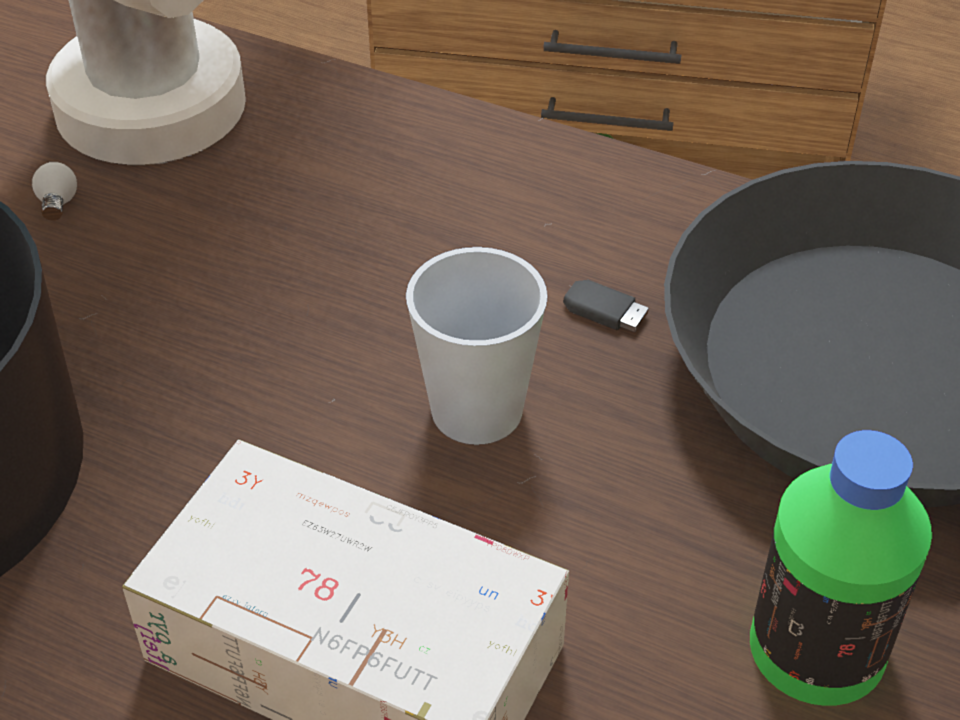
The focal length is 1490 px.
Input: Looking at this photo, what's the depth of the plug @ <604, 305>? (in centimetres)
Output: 82
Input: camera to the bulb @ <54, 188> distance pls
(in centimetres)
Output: 88
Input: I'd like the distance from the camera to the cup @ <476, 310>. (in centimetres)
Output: 77
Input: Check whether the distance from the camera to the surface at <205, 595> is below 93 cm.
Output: Yes
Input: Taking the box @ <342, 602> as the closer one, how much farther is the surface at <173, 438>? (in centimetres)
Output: 14
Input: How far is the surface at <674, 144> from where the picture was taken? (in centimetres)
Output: 197
